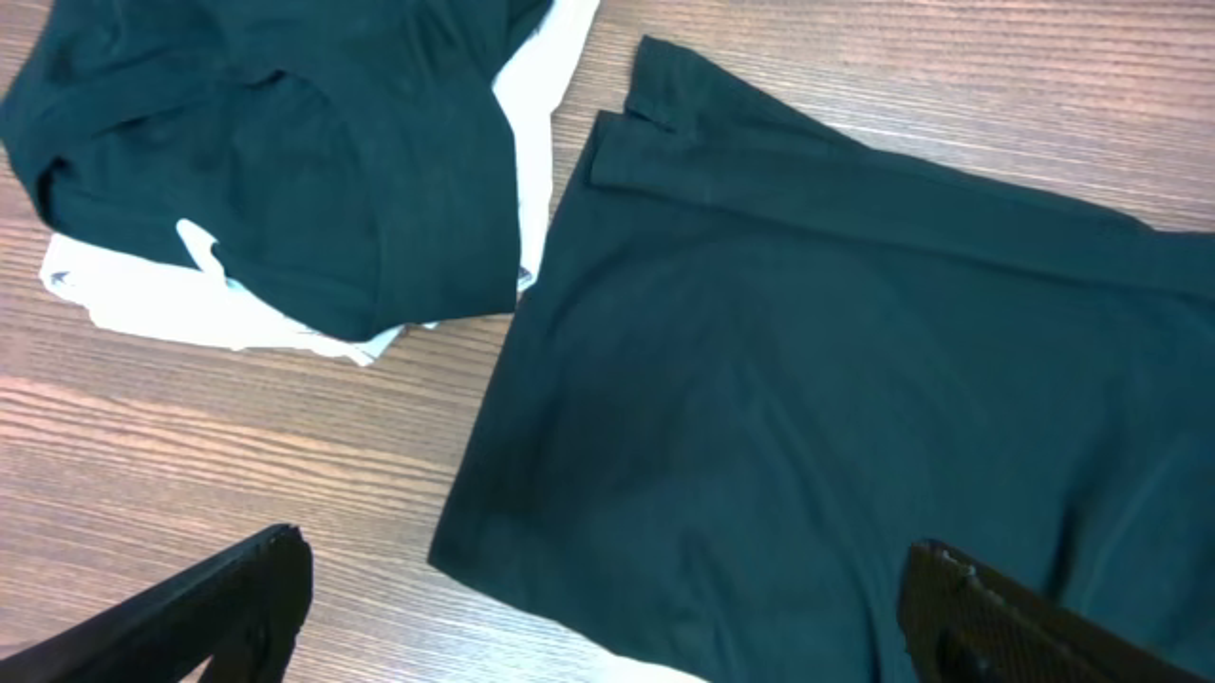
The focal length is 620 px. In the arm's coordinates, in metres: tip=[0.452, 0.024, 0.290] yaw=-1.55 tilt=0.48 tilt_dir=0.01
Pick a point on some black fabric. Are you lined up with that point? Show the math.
Black fabric: at (859, 351)
Where the gripper would land: (604, 409)
Offset right in the image ≈ 0.160 m
Offset up in the image ≈ 0.038 m
Image right, in the arm's axes = (cos(yaw), sin(yaw)) = (cos(-1.55), sin(-1.55)) = (0.021, -1.000)
Image up, in the arm's axes = (-sin(yaw), cos(yaw)) = (1.000, 0.021)
Move = offset right × image right + offset up × image up = 0.160 × (0.021, -1.000) + 0.038 × (1.000, 0.021) = (0.041, -0.159) m
Target = tip + move = (0.452, 0.024) + (0.041, -0.159) = (0.493, -0.135) m
Distance to move = √(0.041² + (-0.159)²) = 0.164 m
Lined up (within 0.02 m)? 0.164 ≥ 0.02, so no
